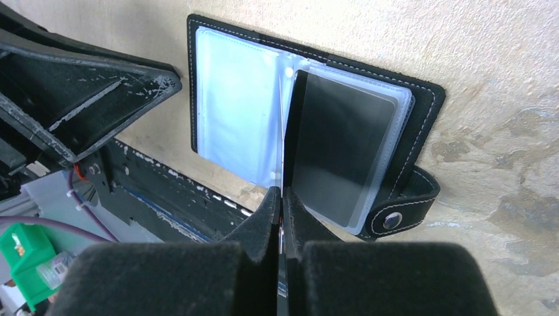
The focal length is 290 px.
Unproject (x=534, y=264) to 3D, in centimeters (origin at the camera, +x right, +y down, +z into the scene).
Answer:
(12.1, 5.0, 13.8)

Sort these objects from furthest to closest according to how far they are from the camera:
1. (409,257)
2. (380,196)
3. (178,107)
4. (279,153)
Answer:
(178,107), (279,153), (380,196), (409,257)

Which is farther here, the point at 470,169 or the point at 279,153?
the point at 279,153

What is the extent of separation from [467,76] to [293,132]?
9.1 cm

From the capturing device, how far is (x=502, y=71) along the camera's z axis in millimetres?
113

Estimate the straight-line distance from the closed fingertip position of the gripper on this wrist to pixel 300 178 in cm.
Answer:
3.9

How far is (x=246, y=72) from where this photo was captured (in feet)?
0.57

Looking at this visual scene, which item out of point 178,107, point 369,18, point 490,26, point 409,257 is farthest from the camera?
point 178,107

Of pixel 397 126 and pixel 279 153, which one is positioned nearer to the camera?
pixel 397 126

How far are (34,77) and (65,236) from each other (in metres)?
0.58

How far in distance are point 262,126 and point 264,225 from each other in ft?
0.34

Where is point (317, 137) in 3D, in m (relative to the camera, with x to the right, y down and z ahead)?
(0.019, -0.015, 0.165)

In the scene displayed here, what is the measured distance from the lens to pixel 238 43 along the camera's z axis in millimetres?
168

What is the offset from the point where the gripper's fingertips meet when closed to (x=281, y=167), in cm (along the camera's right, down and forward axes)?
(0.0, -1.2, 4.3)

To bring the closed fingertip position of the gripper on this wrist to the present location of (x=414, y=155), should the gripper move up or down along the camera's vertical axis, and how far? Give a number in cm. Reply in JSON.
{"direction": "up", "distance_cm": 1.9}

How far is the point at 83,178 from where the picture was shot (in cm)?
38.6

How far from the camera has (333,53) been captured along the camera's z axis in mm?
146

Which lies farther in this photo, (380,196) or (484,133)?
(380,196)

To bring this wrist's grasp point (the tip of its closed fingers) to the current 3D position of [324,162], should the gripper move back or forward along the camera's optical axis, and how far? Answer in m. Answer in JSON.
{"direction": "forward", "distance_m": 0.021}

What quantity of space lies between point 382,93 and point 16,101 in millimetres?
191

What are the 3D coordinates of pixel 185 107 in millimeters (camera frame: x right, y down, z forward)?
(-79, -44, 227)

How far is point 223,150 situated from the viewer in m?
0.22

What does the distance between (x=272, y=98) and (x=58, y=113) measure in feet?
0.42

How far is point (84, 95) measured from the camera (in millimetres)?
172

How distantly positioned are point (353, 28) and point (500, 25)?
58mm

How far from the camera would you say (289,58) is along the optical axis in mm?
156

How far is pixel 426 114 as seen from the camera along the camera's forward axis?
132 millimetres
